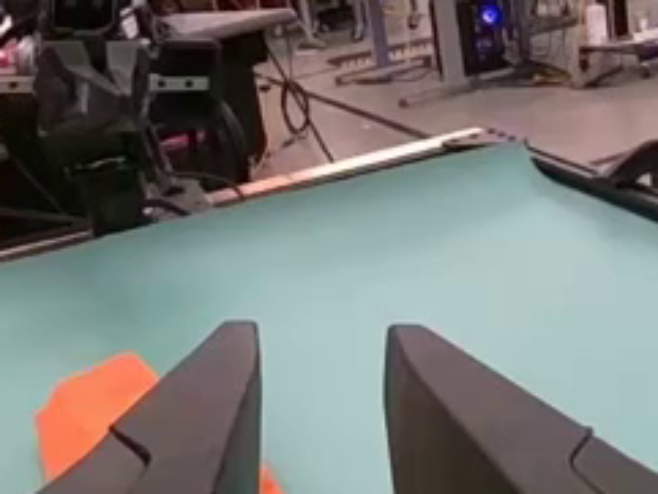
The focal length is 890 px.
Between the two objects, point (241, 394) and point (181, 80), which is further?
point (181, 80)

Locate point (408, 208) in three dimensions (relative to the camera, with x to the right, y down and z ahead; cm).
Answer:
(6.1, -3.1, 72.2)

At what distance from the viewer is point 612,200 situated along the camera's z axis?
2.161 ft

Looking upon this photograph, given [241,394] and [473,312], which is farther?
[473,312]

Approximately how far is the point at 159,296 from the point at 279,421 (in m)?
0.21

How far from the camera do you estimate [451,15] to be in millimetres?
4082

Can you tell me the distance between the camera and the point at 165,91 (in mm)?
641

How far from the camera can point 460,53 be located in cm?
414.7

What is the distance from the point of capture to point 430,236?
0.66 m

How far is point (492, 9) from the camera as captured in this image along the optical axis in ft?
13.42

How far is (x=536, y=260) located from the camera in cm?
58.5

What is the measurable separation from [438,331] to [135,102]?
239 mm

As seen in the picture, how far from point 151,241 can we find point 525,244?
0.31 meters

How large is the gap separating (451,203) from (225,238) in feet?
0.60

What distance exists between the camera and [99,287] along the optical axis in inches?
25.71

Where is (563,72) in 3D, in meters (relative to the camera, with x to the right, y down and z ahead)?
(1.005, -0.763, 3.944)

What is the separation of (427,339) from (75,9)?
538 mm

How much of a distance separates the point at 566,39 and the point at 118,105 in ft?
12.78

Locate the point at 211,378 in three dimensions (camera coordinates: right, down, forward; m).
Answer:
(-0.012, 0.013, 0.087)

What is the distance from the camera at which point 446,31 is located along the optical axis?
4124 millimetres
